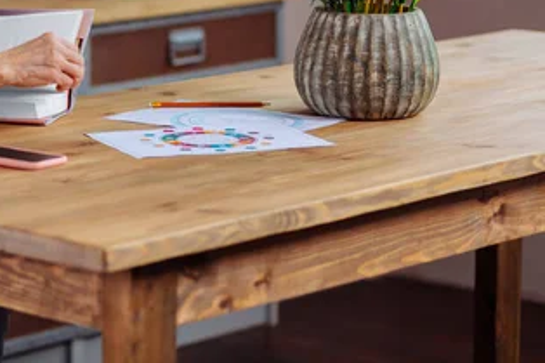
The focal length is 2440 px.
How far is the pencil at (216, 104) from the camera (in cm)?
418.8
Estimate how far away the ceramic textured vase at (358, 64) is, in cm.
400.8
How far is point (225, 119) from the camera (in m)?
4.021
